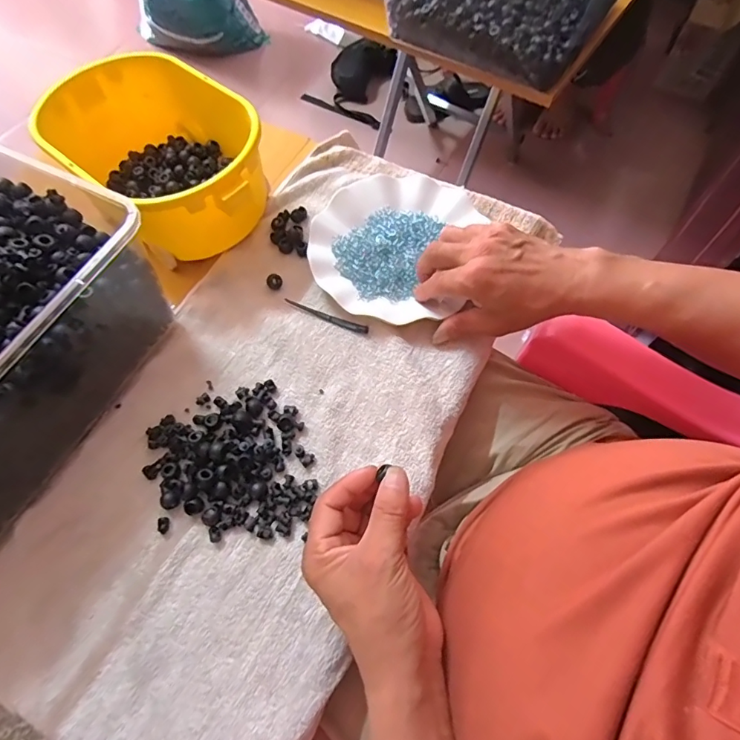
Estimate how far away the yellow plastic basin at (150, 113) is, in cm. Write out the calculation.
Edge pixels: (74, 70), (251, 232)
Real size parallel to the image plane ≈ 25.0 cm
Size in pixels = √((251 - 74)² + (232 - 70)²) = 240 px
Focal length ≈ 470 px
Distance = focal length · real size / size in pixels = 470 · 25.0 / 240 = 49.0 cm
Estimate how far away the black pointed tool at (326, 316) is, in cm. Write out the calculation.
Edge pixels: (285, 301), (368, 330)
Real size parallel to the image plane ≈ 8.7 cm
Size in pixels = √((368 - 285)² + (330 - 301)²) = 88 px
Distance = focal length · real size / size in pixels = 470 · 8.7 / 88 = 46.5 cm
